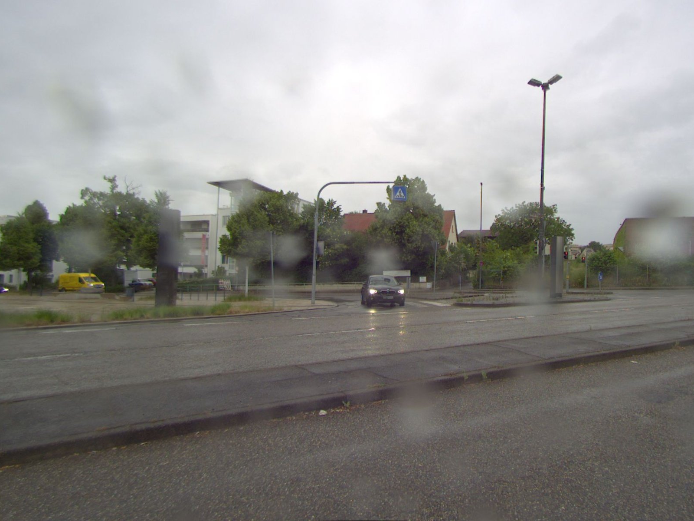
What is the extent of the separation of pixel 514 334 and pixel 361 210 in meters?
63.9

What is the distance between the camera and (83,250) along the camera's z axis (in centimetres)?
3597

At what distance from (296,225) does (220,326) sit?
3828cm

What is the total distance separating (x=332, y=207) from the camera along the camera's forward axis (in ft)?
223

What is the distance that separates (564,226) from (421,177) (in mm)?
46303

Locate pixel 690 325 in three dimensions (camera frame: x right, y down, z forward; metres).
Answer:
(7.82, 1.42, 9.32)

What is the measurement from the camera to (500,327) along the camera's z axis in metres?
9.93

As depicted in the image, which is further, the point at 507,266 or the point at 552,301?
the point at 507,266

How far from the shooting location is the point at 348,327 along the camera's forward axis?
33.7ft

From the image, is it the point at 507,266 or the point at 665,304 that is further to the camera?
the point at 507,266

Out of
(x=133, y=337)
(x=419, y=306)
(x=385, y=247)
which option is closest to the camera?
(x=133, y=337)

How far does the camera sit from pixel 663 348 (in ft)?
24.5

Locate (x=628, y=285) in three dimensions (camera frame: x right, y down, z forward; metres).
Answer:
(21.50, 1.85, 31.52)

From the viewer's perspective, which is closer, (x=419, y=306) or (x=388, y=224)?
(x=419, y=306)

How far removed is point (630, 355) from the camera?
6.87 meters

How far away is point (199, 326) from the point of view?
10.4m

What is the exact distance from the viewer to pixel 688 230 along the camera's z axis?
6580cm

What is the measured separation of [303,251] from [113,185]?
30272mm

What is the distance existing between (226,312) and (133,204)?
52.6m

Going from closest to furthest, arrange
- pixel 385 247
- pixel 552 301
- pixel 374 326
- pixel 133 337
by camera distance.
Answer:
pixel 133 337
pixel 374 326
pixel 552 301
pixel 385 247

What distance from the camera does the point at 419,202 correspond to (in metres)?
43.1

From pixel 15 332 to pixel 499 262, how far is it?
39515 millimetres

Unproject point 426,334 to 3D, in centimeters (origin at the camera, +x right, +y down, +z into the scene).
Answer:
(171, 152, 914)
